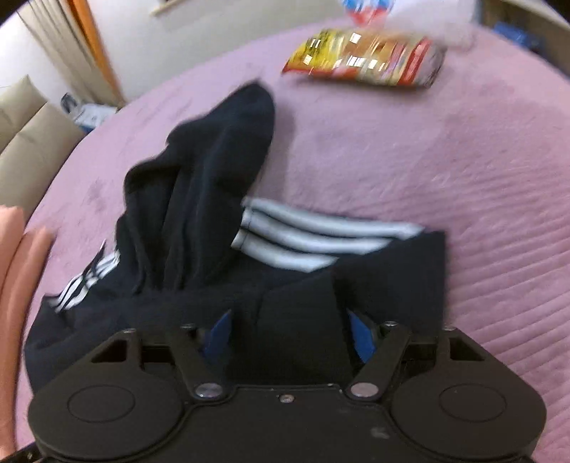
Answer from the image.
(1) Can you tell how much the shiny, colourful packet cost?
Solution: No, I can't tell its price from the photo.
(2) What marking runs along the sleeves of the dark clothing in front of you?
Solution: White stripes
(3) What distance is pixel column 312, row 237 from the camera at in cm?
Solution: Roughly 21.4 centimetres.
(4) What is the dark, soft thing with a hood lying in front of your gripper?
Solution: A hooded top or jacket
